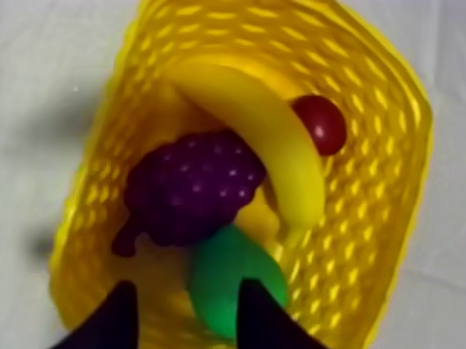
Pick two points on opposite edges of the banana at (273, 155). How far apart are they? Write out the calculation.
True size ~ 13.2 cm
Edges: (207, 60), (318, 220)
Size in pixels = sqrt((318 - 207)**2 + (220 - 60)**2) = 195 px
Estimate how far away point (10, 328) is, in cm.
27.1
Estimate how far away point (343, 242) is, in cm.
26.1
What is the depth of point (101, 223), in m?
0.241
